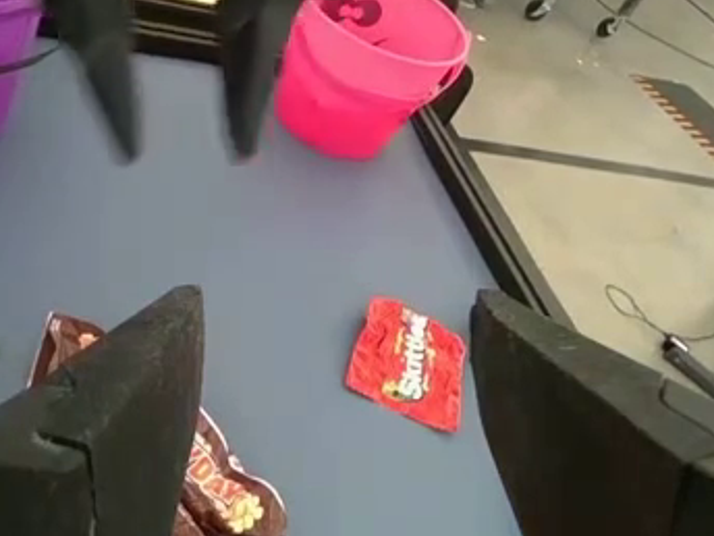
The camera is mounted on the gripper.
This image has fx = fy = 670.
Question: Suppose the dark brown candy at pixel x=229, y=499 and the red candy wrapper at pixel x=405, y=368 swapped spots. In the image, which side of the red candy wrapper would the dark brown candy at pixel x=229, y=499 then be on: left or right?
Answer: right

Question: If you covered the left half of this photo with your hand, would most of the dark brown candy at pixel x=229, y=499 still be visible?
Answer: no

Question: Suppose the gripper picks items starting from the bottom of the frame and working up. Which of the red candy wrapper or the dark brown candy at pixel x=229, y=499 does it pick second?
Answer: the red candy wrapper

